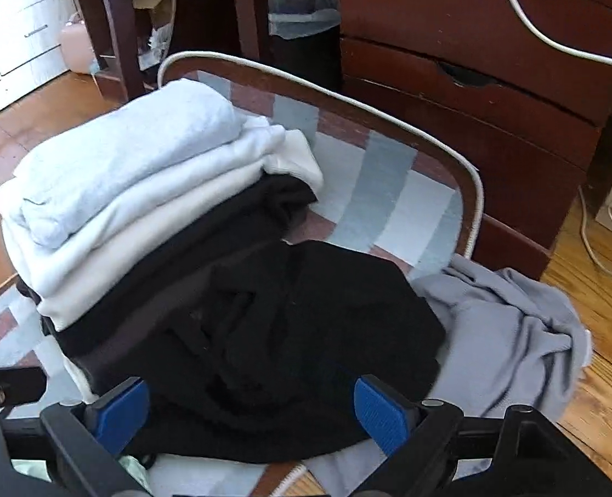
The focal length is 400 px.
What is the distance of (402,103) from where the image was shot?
1.713 ft

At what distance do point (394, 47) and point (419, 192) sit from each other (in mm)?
194

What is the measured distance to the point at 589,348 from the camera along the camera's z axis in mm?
365

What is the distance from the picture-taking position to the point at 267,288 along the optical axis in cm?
43.6

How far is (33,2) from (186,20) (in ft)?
2.56

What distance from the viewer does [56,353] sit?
1.490 feet

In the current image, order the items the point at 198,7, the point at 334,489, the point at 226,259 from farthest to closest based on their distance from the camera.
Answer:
1. the point at 198,7
2. the point at 226,259
3. the point at 334,489

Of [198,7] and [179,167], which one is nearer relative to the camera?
[179,167]

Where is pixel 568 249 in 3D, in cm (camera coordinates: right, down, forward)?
(44.4, -1.1, 59.7)

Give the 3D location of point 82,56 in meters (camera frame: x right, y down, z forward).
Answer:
(-0.736, -0.690, 1.172)

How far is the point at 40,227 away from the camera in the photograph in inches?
14.83

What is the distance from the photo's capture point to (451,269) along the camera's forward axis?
48.7cm

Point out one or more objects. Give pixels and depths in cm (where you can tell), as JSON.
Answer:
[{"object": "grey garment", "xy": [509, 326], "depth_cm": 38.6}, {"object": "white cable", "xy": [551, 43]}, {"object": "dark wooden dresser", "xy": [476, 47], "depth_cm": 41.2}, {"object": "checked mat", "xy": [388, 184], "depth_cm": 55.1}, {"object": "crumpled black garment", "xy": [301, 338], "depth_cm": 40.0}]

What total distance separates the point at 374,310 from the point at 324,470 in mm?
172

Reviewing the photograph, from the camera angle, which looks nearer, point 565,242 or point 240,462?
point 240,462

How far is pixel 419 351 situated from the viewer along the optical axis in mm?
388

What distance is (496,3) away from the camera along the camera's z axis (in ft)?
1.18

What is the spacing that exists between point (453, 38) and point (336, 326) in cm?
35.8
